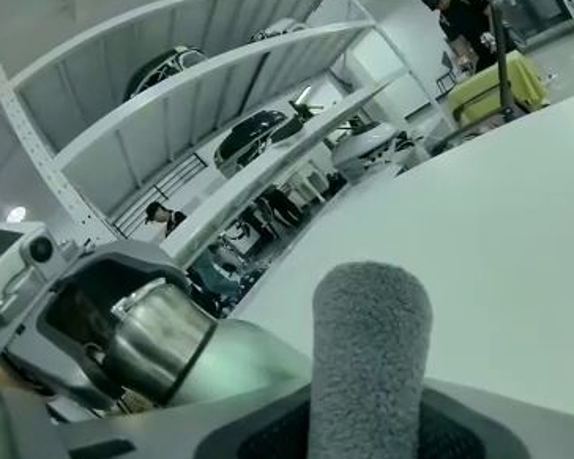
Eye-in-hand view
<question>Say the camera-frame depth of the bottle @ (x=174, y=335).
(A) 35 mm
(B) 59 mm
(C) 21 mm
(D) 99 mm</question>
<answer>D</answer>
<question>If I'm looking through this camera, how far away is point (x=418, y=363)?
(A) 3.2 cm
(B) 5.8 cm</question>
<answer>B</answer>
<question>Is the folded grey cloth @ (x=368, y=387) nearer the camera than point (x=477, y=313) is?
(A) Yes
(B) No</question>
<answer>A</answer>
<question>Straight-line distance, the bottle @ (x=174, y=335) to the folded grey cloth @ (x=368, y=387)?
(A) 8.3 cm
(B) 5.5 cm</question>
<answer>A</answer>
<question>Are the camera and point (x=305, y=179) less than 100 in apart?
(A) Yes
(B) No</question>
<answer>B</answer>
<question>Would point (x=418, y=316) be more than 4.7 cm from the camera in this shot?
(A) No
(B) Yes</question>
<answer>B</answer>
